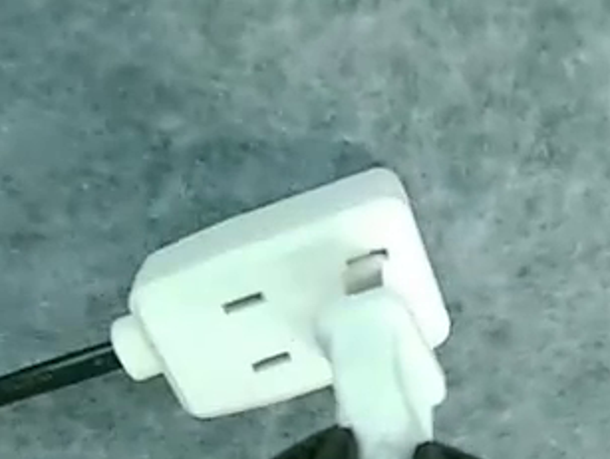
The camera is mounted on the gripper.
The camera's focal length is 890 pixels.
Input: How much distance separates the camera from the surface at (175, 38)? A rough figure will do. Write numbers in words.
Output: six inches
Input: Is it more than 10 inches from the camera to the surface at (350, 28)? (Y/N)
Output: N
Input: Report the depth value at the surface at (165, 112). A rough figure will do. Write numbers in words.
Output: six inches
Input: Guess how far the surface at (136, 26) is from the lens. A rough figure will do. Write numbers in words.
Output: six inches
Input: What's the z-distance of the surface at (400, 30) from the camera? A rough figure will do. Write numbers in words.
Output: six inches
Input: Is the surface at (64, 78) at less than 9 inches from the camera? (Y/N)
Output: Y
Input: how far between the surface at (428, 215) and the surface at (136, 26)
A rough figure will do. Write numbers in words.
Output: two inches
Input: What is the distance between the camera and the surface at (428, 215)? A rough figure will do. Write numbers in words.
Output: six inches
